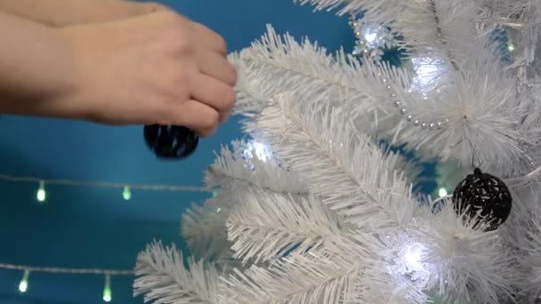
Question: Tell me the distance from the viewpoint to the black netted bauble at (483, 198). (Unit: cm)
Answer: Approximately 75.0 centimeters.

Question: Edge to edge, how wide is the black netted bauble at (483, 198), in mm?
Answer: Approximately 50 millimeters.

